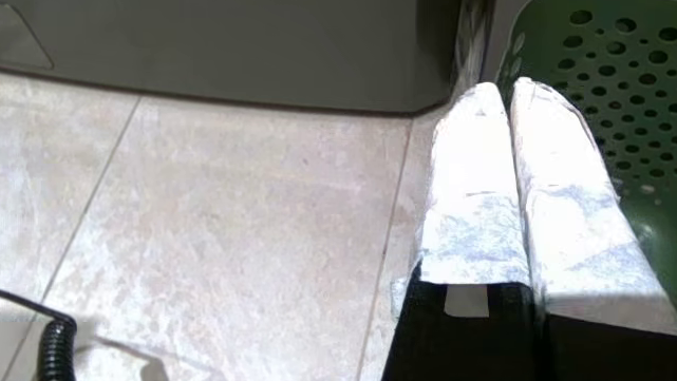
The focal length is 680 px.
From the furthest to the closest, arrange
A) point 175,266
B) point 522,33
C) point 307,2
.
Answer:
point 175,266 → point 307,2 → point 522,33

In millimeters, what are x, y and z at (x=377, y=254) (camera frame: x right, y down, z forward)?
(45, 68, 755)

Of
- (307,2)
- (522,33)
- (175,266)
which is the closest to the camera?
(522,33)

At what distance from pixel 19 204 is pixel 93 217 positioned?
0.084 metres

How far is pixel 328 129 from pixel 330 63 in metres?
0.105

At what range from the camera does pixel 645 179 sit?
709 mm

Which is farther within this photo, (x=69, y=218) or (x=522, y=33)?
(x=69, y=218)

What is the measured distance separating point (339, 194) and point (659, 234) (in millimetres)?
365

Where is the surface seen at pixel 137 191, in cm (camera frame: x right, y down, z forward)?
(-21.8, -0.2, 81.3)

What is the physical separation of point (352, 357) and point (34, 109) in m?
0.483

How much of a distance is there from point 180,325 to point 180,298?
29 millimetres

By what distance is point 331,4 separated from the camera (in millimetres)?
666

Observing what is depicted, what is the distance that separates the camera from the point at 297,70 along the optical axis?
770mm

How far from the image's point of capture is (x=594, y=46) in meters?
0.579

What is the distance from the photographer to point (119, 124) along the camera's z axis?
0.854 metres

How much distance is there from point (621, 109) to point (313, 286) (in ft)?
1.203

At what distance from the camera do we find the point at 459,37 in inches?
28.77

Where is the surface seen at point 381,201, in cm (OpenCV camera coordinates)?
(5.2, 1.0, 78.5)

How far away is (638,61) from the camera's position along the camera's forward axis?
578 mm

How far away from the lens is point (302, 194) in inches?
31.38

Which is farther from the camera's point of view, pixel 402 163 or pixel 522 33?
pixel 402 163

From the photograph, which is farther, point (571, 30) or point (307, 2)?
point (307, 2)

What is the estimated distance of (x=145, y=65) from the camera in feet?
2.649
